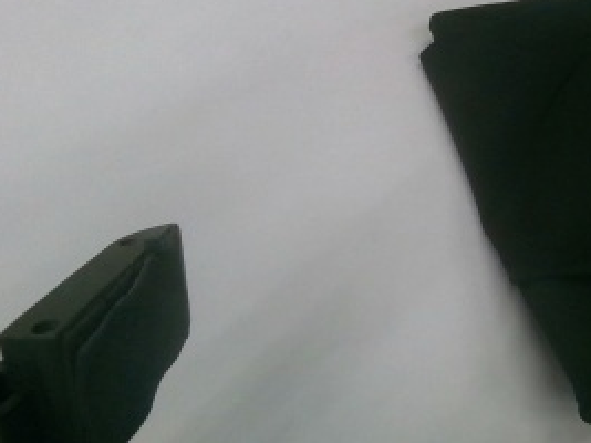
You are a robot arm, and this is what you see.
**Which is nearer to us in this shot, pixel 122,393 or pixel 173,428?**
pixel 122,393

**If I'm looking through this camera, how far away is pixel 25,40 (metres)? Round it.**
0.22 m

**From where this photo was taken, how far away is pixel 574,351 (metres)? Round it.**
0.15 m

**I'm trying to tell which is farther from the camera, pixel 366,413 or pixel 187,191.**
pixel 187,191

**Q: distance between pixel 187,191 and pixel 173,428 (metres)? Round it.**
0.08 m

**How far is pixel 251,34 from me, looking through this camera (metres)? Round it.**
0.23 m

